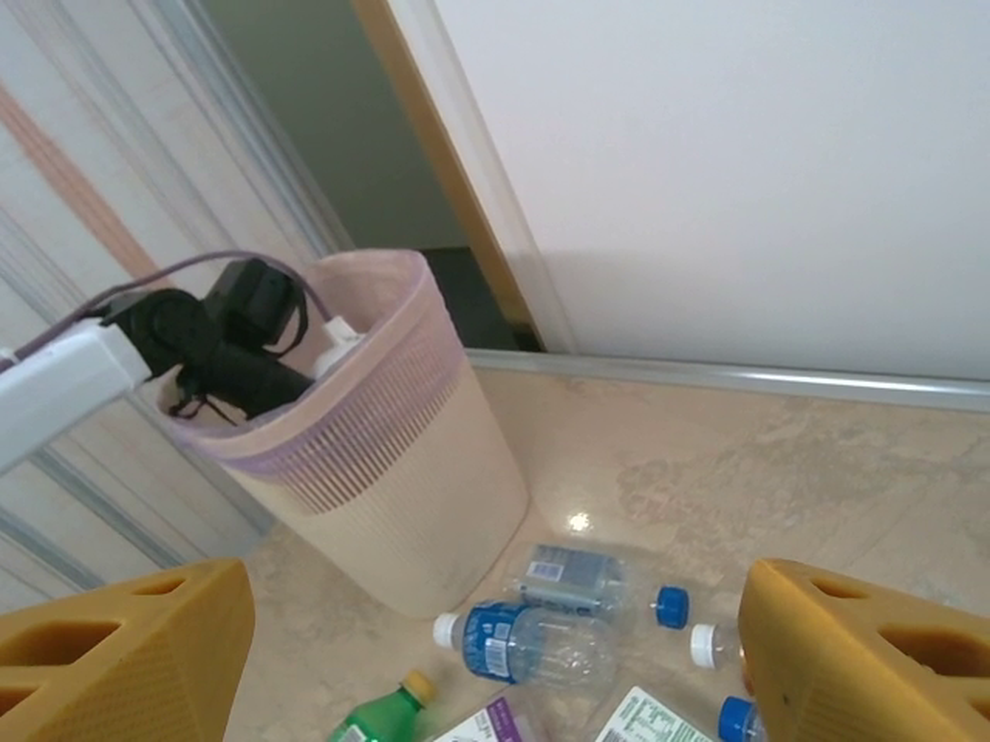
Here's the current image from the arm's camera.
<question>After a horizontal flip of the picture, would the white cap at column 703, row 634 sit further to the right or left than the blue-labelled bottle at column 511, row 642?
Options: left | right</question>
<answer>left</answer>
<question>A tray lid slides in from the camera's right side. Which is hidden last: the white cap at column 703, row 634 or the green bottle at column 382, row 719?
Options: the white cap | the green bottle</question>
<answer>the green bottle</answer>
